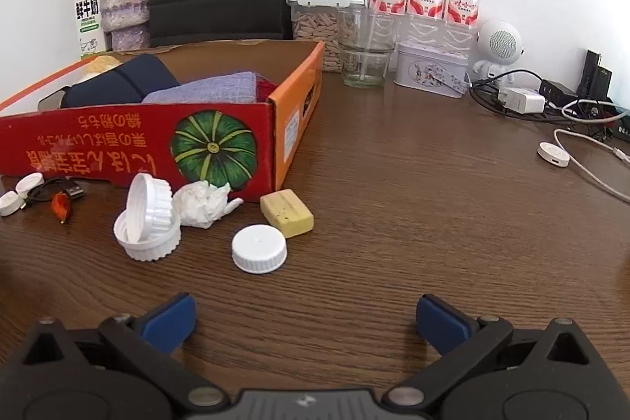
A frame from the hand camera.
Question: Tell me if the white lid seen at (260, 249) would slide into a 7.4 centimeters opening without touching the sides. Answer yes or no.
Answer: Yes

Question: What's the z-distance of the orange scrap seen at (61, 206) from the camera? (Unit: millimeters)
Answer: 202 millimeters.

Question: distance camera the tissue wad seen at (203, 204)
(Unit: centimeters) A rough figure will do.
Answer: Roughly 20 centimeters from the viewpoint.

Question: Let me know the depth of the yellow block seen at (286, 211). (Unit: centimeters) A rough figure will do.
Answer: It's 20 centimeters away.

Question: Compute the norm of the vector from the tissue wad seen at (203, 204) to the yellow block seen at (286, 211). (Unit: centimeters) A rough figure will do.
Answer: Estimated: 5 centimeters.

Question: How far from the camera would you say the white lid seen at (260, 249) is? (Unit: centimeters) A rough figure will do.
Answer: Close to 18 centimeters.

